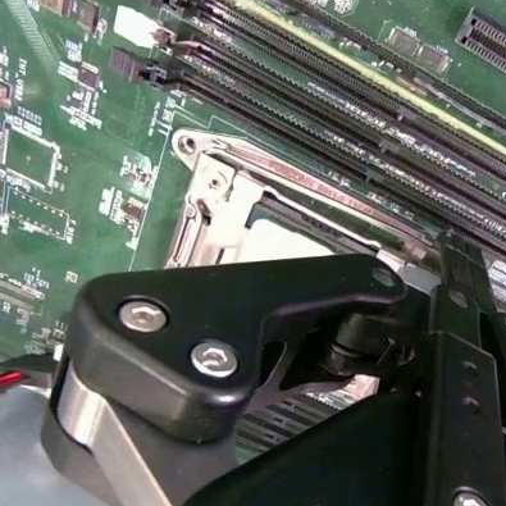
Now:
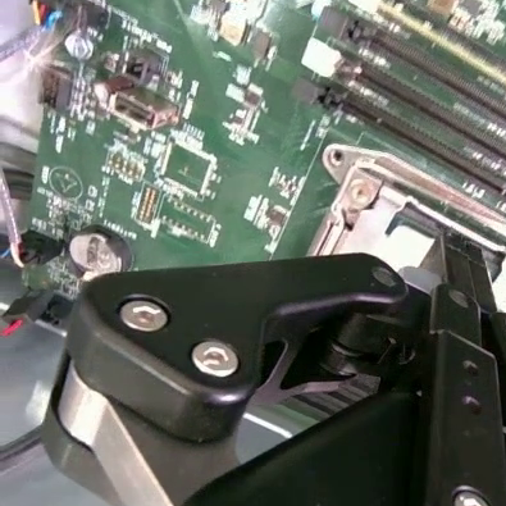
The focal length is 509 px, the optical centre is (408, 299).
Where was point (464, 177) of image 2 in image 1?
[324, 163]
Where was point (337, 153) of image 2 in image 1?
[189, 139]
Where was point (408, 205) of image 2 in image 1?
[266, 195]
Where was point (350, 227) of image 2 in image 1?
[208, 220]
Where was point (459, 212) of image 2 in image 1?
[326, 202]
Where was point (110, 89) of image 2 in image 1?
out of view
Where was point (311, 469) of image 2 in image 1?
on the gripper
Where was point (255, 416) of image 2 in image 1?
hidden
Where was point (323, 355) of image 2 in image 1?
on the gripper
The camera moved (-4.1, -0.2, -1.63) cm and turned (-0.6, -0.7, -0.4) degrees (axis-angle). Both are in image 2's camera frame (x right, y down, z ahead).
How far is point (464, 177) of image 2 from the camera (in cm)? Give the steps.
Same point in image 1: (324, 163)
Lens distortion: small
Without the rotation = (324, 163) rotated by (0.6, 0.7, 0.4) degrees = (331, 157)
Disparity in x = 331 - 464 = -133 px
Pixels from centre = 331 - 408 = -77 px
Depth = (focal length * move right - pixels from centre * move ahead) / disparity = (509 * (-4.1) - (-77) * (-1.63)) / (-133) = (-2086.9 - 125.51) / (-133) = -2212.41 / (-133) = 16.6 cm
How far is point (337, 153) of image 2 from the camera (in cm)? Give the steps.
Same point in image 1: (189, 139)
Lens distortion: small
Without the rotation = (189, 139) rotated by (0.6, 0.7, 0.4) degrees = (197, 132)
Disparity in x = 197 - 337 = -140 px
Pixels from centre = 197 - 408 = -211 px
Depth = (focal length * move right - pixels from centre * move ahead) / disparity = (509 * (-4.1) - (-211) * (-1.63)) / (-140) = (-2086.9 - 343.93) / (-140) = -2430.83 / (-140) = 17.4 cm
